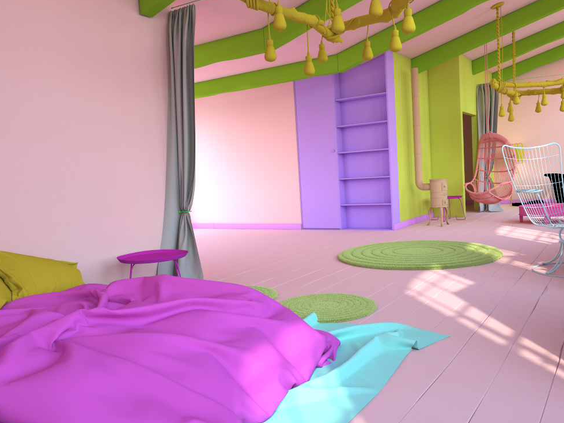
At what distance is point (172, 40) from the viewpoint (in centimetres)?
512

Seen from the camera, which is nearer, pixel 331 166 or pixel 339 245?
pixel 339 245

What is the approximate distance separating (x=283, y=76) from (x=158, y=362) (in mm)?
7296

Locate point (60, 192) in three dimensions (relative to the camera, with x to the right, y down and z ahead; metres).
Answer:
(-1.80, -0.16, 4.15)

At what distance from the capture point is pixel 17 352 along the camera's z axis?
2.00 meters

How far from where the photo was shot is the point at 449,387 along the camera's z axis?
8.05 feet

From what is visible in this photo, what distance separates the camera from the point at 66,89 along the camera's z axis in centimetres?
421

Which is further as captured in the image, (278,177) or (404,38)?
(278,177)

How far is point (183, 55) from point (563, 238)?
17.7 ft

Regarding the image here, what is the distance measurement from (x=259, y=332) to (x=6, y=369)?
1.15m

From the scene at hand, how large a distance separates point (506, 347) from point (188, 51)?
3.87 meters

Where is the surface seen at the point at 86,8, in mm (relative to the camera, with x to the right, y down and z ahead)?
(-1673, -1734, 4372)

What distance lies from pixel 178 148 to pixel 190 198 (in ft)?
1.67

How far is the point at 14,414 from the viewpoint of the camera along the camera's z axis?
1.74 metres

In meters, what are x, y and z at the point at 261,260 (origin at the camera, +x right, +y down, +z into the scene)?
(-0.26, 0.62, 6.46)

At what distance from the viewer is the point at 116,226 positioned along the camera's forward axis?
461 cm

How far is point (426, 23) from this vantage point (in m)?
7.36

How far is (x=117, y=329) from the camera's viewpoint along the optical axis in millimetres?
2421

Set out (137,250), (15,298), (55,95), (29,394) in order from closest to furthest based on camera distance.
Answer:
(29,394) < (15,298) < (55,95) < (137,250)

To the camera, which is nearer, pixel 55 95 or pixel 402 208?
pixel 55 95

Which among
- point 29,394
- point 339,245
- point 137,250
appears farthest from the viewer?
point 339,245

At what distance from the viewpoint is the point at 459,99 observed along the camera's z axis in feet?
33.1

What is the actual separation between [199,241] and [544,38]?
25.6ft
